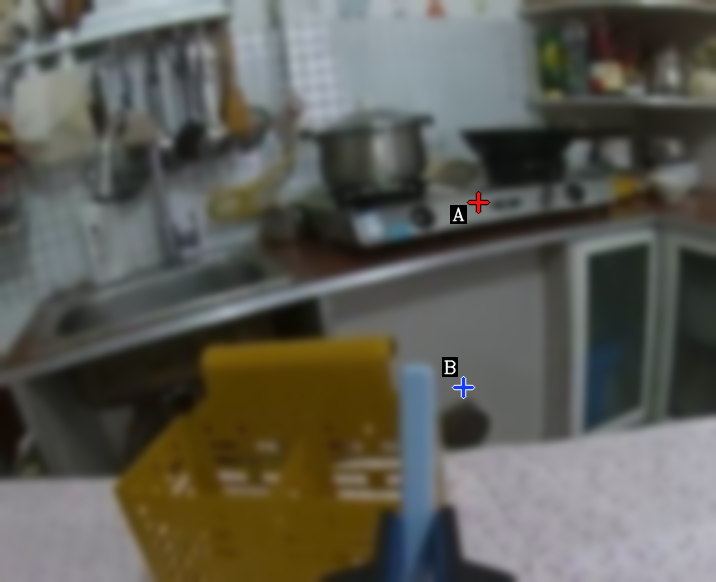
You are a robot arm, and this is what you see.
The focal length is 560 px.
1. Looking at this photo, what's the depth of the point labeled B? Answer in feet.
4.2 ft
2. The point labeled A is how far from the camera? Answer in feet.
3.9 ft
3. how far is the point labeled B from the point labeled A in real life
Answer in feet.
1.4 ft
